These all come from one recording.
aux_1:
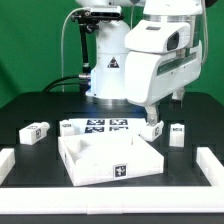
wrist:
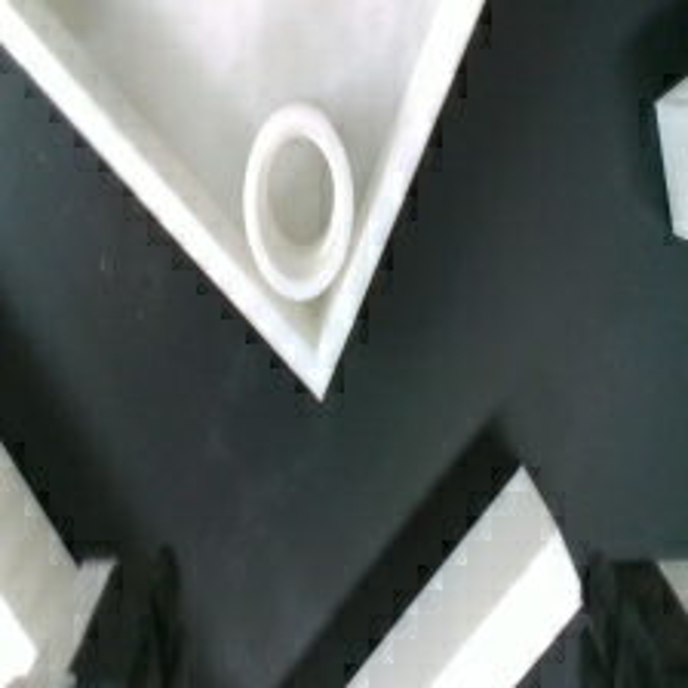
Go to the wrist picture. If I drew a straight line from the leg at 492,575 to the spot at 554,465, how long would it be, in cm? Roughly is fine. 4
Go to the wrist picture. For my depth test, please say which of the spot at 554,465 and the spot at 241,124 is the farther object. spot at 554,465
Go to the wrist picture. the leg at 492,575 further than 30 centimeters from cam no
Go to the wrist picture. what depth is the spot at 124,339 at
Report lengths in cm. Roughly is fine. 18
